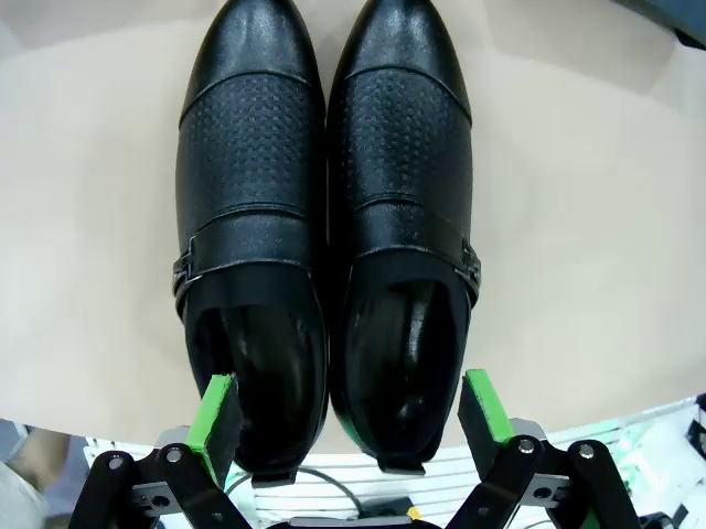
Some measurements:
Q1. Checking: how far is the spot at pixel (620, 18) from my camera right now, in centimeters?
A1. 23.1 cm

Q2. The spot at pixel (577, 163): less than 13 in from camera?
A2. yes

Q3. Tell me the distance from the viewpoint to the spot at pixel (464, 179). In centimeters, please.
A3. 20.5 cm

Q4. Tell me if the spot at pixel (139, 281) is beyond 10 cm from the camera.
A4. yes

